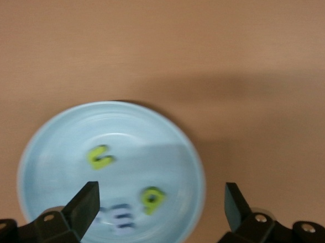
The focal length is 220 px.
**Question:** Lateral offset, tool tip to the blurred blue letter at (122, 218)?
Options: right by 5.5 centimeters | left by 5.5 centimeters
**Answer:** left by 5.5 centimeters

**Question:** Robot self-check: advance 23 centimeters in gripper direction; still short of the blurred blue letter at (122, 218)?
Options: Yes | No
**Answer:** No

